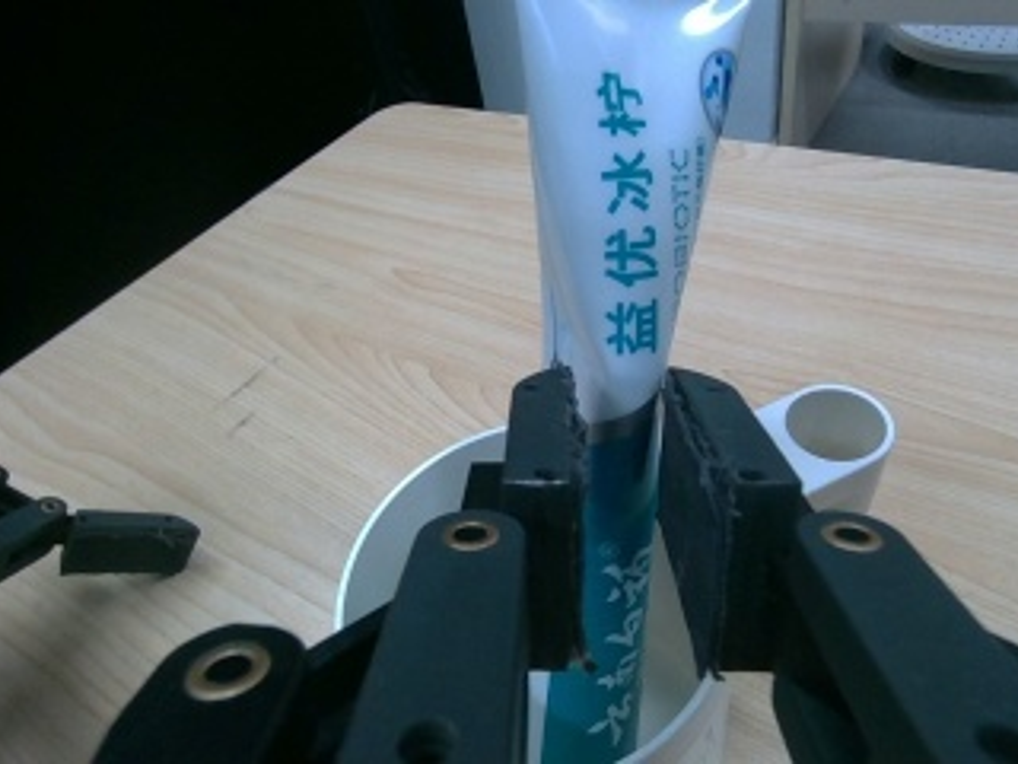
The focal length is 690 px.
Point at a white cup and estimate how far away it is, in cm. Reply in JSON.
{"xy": [828, 424], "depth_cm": 14.5}
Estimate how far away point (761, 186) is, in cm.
38.2
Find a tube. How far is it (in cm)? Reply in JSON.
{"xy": [628, 58], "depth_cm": 7.3}
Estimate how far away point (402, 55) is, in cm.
139.8
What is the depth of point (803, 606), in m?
0.066
